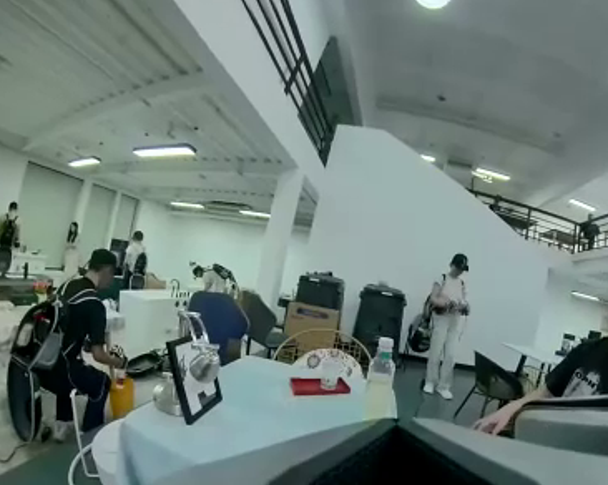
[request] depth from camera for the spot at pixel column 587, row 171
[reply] About 3.619 meters
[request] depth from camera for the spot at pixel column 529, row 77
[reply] About 3.210 meters
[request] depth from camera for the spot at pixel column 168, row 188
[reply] About 6.093 meters
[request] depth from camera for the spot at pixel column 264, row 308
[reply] About 1.977 meters
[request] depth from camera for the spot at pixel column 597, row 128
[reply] About 2.961 meters
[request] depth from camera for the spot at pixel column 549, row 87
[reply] About 3.095 meters
